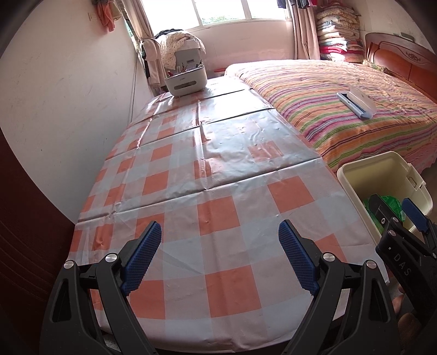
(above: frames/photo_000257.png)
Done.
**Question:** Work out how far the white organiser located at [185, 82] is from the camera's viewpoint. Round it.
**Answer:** That's 69 cm.

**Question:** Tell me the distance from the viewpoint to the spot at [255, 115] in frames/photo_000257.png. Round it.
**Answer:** It's about 43 cm away.

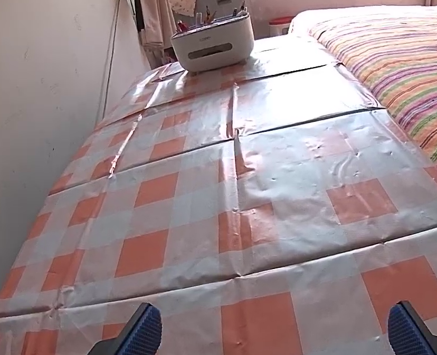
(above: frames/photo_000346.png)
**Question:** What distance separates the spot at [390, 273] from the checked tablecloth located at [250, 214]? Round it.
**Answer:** Straight line: 15 cm.

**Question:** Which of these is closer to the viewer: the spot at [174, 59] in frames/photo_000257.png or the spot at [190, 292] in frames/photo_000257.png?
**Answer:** The spot at [190, 292] in frames/photo_000257.png is nearer.

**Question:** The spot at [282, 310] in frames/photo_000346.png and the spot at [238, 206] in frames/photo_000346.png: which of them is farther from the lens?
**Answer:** The spot at [238, 206] in frames/photo_000346.png is the more distant one.

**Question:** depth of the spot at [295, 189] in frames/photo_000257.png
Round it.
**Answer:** I'd estimate 24 cm.

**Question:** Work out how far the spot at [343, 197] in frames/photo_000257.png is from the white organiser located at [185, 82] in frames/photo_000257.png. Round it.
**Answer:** It comes to 77 cm.

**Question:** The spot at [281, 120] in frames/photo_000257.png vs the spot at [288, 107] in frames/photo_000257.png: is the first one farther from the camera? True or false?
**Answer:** False.

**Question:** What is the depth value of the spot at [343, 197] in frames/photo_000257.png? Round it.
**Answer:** About 20 cm from the camera.

